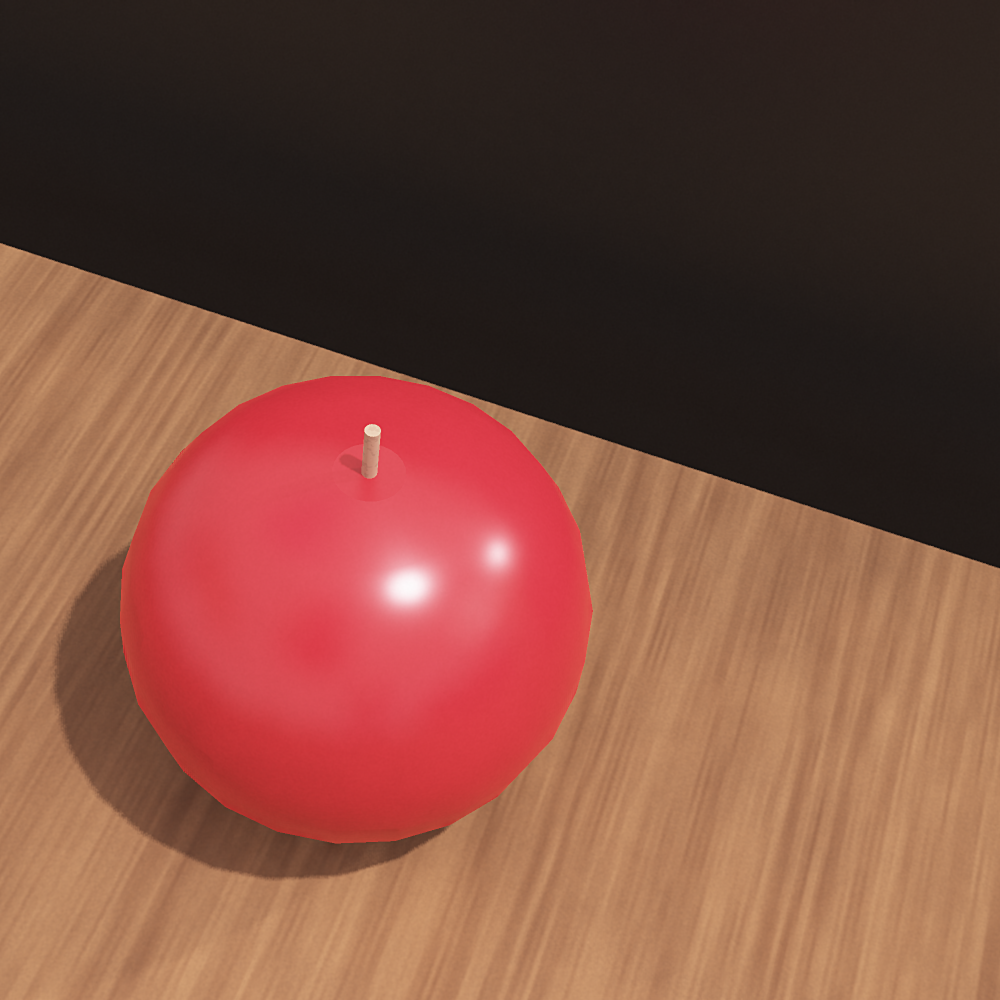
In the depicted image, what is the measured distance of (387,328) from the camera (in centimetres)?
42.6

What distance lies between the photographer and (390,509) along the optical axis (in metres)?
0.260

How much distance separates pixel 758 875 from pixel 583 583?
7.1cm

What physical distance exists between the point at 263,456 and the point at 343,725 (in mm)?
45

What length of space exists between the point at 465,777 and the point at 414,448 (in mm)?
53

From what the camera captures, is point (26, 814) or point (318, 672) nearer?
point (318, 672)

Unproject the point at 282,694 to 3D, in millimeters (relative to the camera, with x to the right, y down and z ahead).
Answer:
(-33, 30, 255)

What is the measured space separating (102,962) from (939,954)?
14.9cm

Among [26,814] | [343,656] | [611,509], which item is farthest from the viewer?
[611,509]

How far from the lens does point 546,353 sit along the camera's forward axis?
41.4 centimetres

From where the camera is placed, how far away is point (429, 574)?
0.257 m

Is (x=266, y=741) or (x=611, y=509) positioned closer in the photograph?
(x=266, y=741)

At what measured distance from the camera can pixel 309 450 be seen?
0.873ft

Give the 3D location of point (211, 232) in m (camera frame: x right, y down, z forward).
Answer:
(-0.072, -0.067, 0.421)

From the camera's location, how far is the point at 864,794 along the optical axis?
0.324 m

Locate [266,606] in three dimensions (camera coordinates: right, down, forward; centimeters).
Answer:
(-3.5, 1.6, 25.4)

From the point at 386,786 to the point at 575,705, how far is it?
7.4cm

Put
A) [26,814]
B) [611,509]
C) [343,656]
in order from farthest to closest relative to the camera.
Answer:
[611,509]
[26,814]
[343,656]

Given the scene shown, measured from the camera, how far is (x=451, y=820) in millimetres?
282

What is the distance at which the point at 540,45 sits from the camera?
347 mm

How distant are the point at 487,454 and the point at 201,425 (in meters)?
0.108

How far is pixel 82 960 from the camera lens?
0.287 meters
